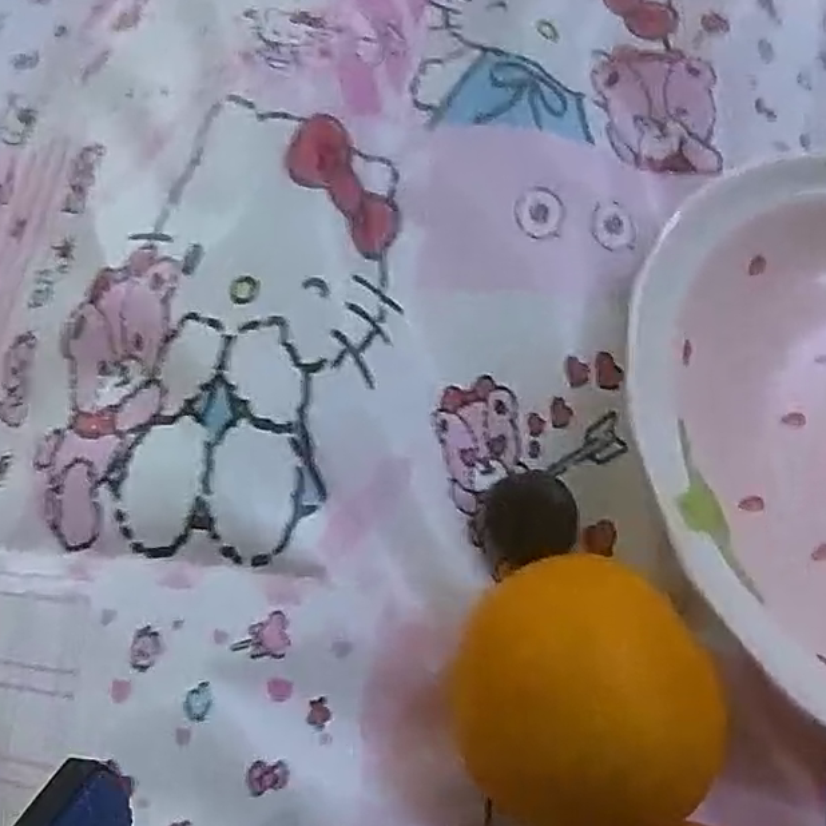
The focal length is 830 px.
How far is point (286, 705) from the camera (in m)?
0.176
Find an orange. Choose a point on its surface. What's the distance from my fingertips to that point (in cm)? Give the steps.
Where the fingertips would meet: at (475, 749), depth ≈ 13.1 cm
Orange: at (587, 705), depth ≈ 15.3 cm
Ahead = object depth - fingertip depth = 15.3 - 13.1 = 2.2 cm
Right of the fingertips ≈ 2.1 cm
Down from the fingertips ≈ -0.2 cm
Distance = sqrt(ahead^2 + right^2 + down^2) = sqrt(2.2^2 + 2.1^2 + (-0.2)^2) = 3.0 cm
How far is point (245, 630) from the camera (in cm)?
18.0
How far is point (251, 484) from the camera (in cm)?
18.7
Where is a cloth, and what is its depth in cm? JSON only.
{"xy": [349, 42], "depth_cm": 23.4}
